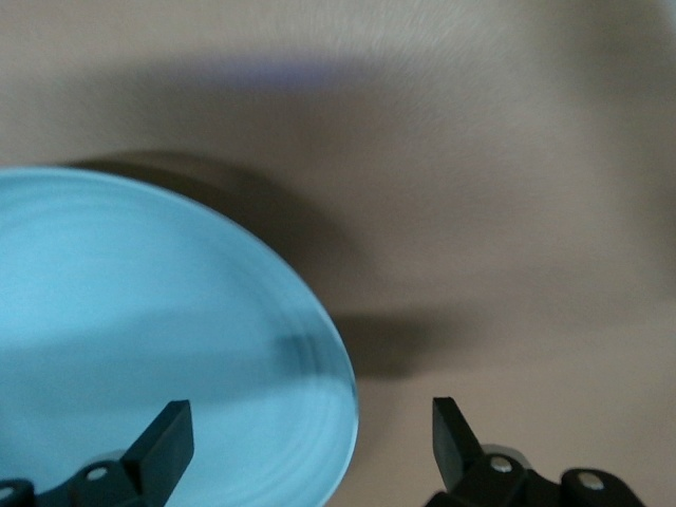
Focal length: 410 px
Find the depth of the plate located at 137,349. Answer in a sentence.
The plate located at 137,349 sits 181 mm from the camera.
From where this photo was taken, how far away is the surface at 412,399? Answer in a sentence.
The distance between the lens and the surface at 412,399 is 194 mm.
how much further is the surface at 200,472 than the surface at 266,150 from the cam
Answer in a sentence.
Behind the surface at 266,150, at a greater camera distance, sits the surface at 200,472, by 58 mm.
